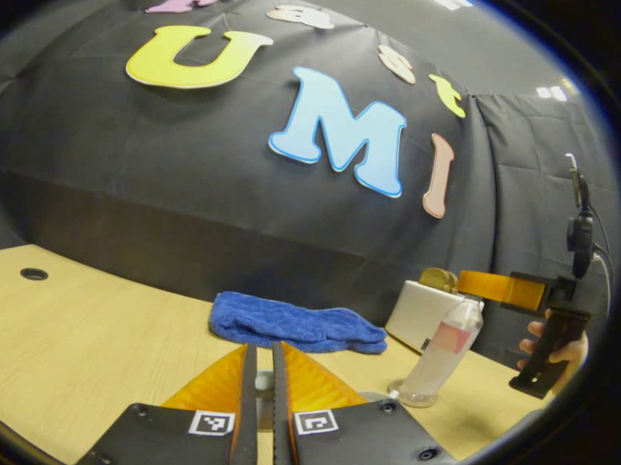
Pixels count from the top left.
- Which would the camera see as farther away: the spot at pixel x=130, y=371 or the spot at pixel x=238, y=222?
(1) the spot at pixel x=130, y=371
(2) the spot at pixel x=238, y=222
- 2
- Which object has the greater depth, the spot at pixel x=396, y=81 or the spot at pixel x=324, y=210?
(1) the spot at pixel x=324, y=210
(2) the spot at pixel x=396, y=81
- 2
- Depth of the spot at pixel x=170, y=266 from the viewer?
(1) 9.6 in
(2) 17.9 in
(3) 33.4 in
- 2
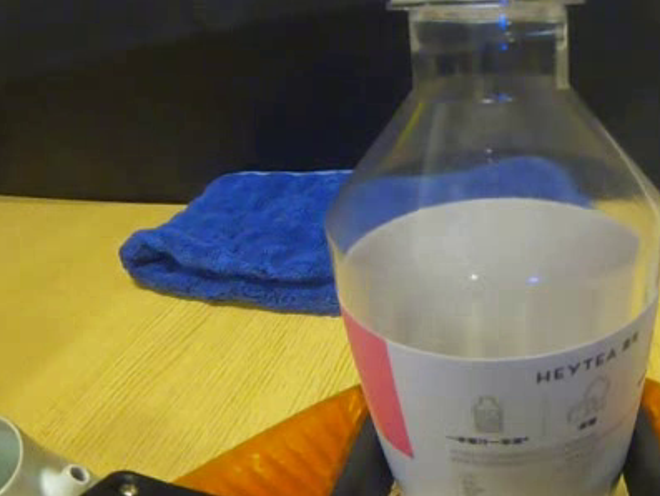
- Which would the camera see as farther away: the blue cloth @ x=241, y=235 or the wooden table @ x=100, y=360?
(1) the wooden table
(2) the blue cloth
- 2
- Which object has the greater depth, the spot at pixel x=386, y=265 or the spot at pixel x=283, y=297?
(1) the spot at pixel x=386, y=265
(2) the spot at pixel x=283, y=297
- 2
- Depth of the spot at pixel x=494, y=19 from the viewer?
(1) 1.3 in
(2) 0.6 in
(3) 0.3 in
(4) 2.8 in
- 4
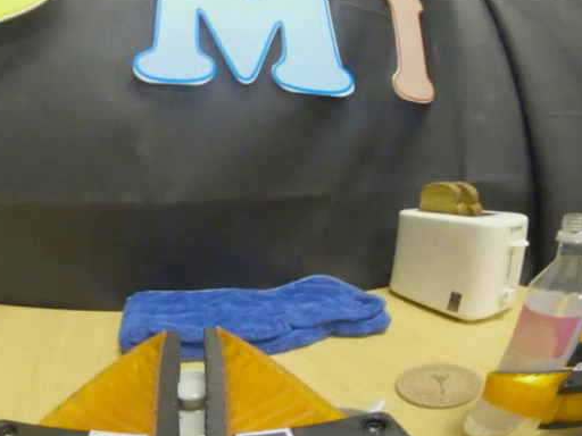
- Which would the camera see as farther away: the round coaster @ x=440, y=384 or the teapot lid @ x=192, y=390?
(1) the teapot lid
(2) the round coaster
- 2
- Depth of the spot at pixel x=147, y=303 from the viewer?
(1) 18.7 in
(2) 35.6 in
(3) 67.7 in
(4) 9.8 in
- 1
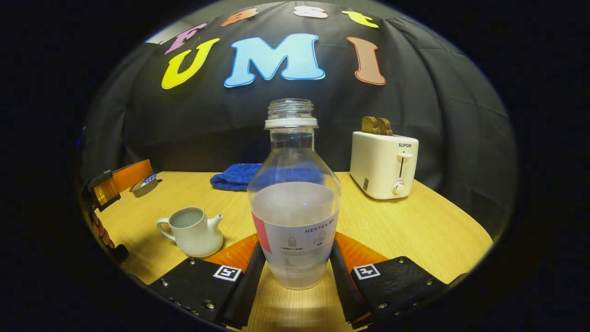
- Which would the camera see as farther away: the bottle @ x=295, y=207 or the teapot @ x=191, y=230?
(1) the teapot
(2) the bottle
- 1
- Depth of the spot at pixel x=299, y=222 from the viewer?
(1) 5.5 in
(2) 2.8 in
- 2
